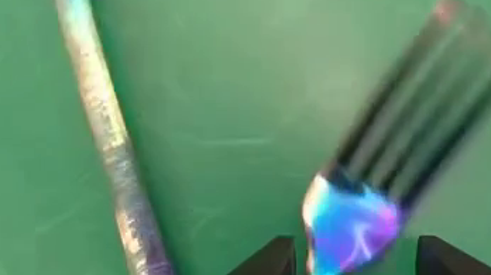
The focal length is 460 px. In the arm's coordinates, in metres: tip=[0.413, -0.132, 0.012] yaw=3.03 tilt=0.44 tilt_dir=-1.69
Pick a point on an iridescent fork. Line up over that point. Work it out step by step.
Iridescent fork: at (346, 229)
Going straight down, the gripper lands at: (349, 250)
Offset right in the picture ~ -0.002 m
Offset up in the picture ~ 0.005 m
Picture right, in the arm's axes = (cos(yaw), sin(yaw)) = (cos(3.03), sin(3.03)) = (-0.994, 0.111)
Picture up, in the arm's axes = (-sin(yaw), cos(yaw)) = (-0.111, -0.994)
Move = offset right * picture right + offset up * picture up = -0.002 * (-0.994, 0.111) + 0.005 * (-0.111, -0.994) = (0.001, -0.005) m
Target = tip + move = (0.413, -0.132) + (0.001, -0.005) = (0.414, -0.137) m
Distance to move = sqrt(0.001**2 + (-0.005)**2) = 0.005 m
Lined up before moving (within 0.02 m)? 0.005 < 0.02, so yes
